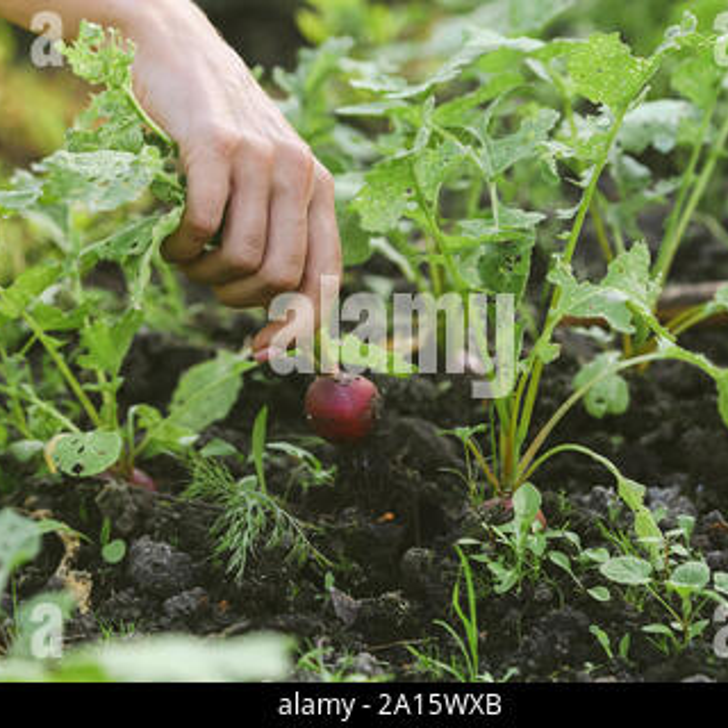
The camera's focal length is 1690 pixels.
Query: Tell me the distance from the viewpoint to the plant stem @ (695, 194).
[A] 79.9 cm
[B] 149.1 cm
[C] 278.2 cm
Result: A
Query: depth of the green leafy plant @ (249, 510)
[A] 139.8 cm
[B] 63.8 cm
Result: B
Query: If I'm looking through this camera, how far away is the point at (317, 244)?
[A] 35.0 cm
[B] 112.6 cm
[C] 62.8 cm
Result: C
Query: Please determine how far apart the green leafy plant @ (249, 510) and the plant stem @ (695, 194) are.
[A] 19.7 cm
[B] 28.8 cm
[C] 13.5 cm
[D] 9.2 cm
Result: B
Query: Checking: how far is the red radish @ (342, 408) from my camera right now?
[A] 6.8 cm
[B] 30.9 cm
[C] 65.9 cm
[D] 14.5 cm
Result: C
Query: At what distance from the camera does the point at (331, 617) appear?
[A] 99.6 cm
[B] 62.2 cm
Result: B
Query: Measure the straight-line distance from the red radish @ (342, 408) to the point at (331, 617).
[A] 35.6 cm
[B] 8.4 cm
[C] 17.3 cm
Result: B
